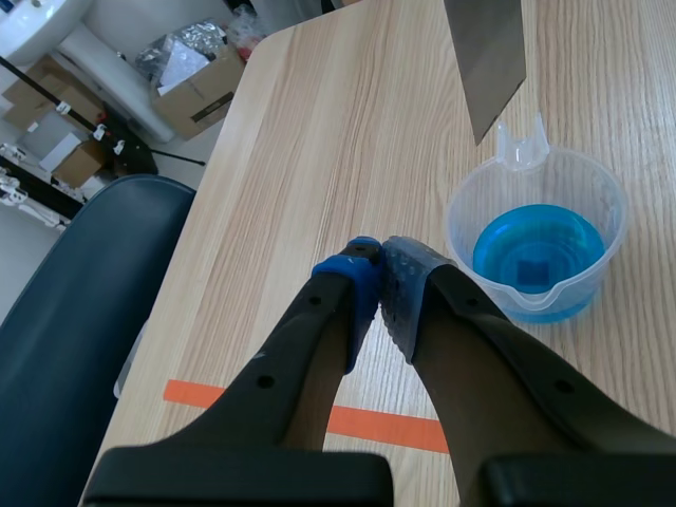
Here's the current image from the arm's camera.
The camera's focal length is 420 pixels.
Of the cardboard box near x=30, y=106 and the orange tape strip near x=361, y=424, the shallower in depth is the orange tape strip.
